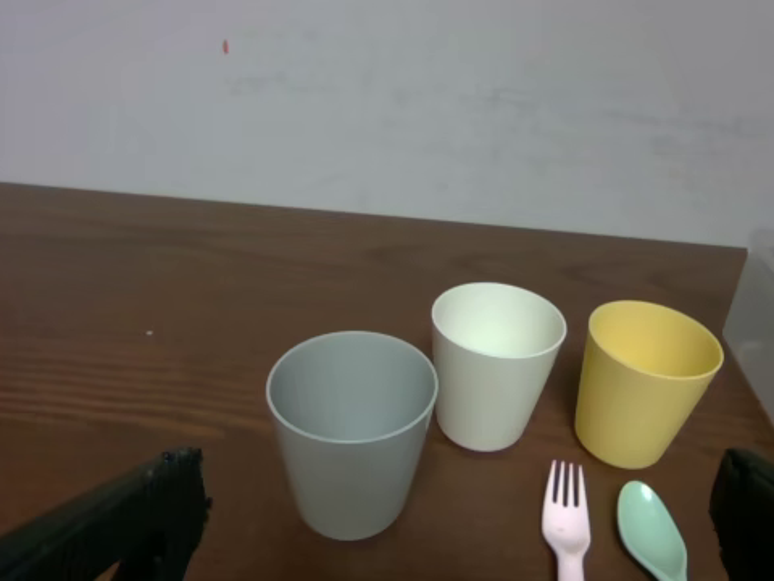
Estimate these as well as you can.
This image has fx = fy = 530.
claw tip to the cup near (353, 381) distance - 7.7 inches.
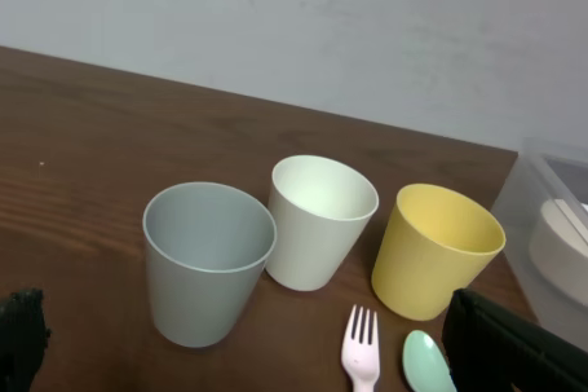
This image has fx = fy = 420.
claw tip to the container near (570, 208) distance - 13.5 inches.
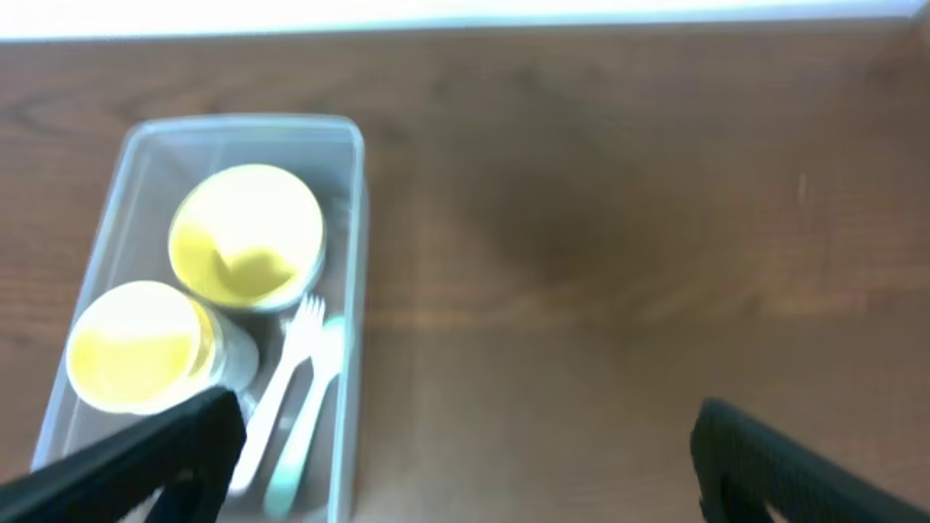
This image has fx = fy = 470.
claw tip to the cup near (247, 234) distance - 14.8 inches.
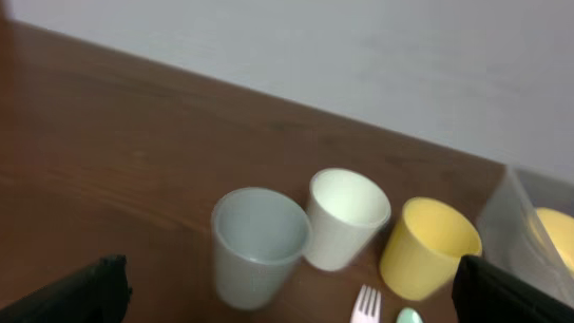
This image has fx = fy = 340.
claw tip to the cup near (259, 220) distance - 8.8 inches.
